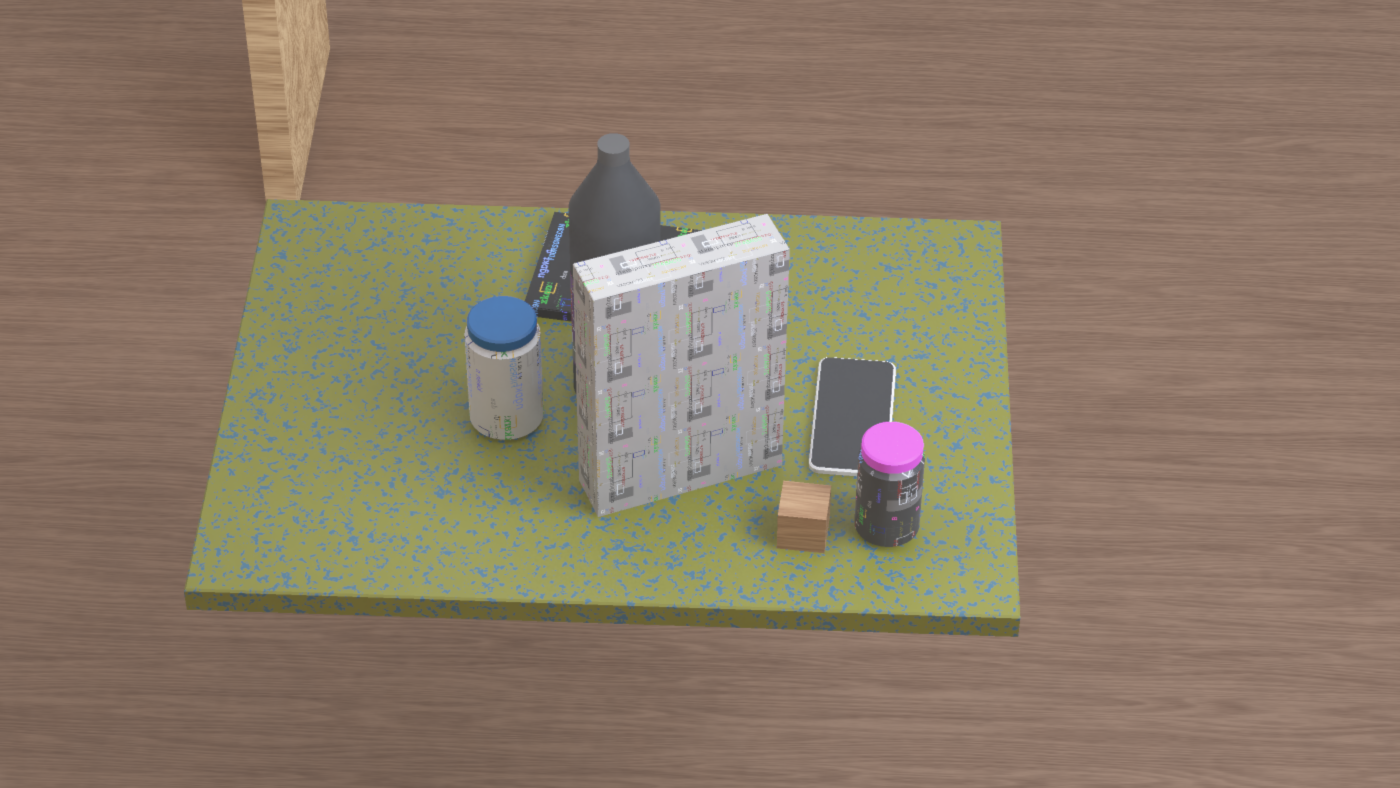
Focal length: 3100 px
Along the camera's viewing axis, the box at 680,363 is 9 ft out.
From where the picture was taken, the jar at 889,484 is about 9 ft away.
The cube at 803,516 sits 10 ft from the camera.
